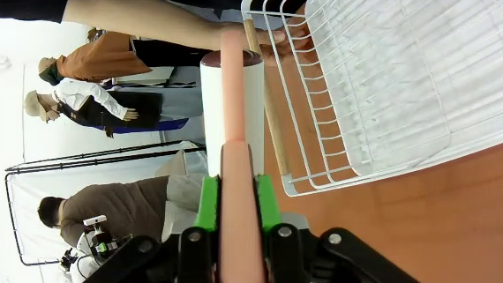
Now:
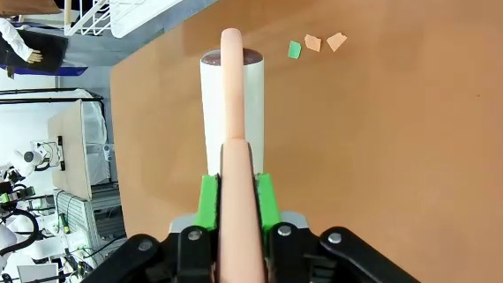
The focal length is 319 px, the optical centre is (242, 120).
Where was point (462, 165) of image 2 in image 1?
out of view
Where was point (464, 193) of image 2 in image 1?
out of view
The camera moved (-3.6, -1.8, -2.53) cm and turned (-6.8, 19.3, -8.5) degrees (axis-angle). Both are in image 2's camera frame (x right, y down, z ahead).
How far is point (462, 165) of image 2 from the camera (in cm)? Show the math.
Same point in image 1: out of view, so can't triangulate
Depth ≈ 32.8 cm
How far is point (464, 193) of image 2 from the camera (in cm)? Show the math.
Same point in image 1: out of view, so can't triangulate
Depth ≈ 32.6 cm
